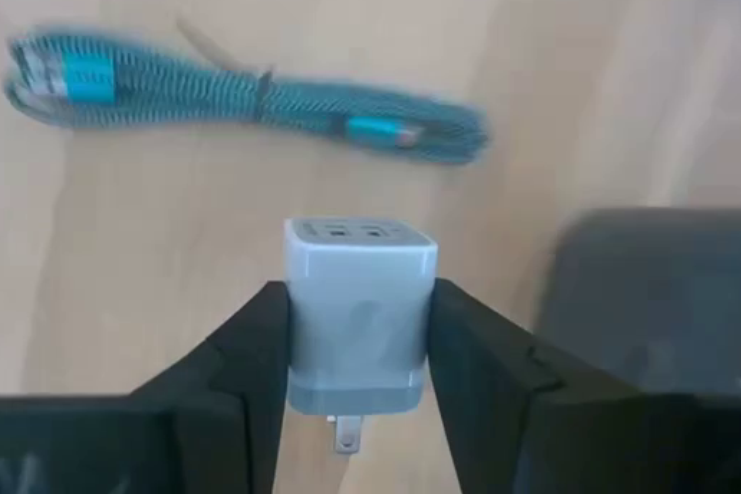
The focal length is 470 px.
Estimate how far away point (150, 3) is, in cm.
16.8
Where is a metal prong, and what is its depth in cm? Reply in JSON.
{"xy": [343, 437], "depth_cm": 10.7}
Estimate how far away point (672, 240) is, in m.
0.187
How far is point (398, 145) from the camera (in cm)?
16.4
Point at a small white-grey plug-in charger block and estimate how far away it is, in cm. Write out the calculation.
Location: (362, 323)
Opposite edges: (293, 334), (425, 334)
Size in the image = 425 - 293 = 132 px
Physical size ~ 2.7 cm
Distance from the camera = focal length * physical size / size in the image = 470 * 2.7 / 132 = 9.6 cm
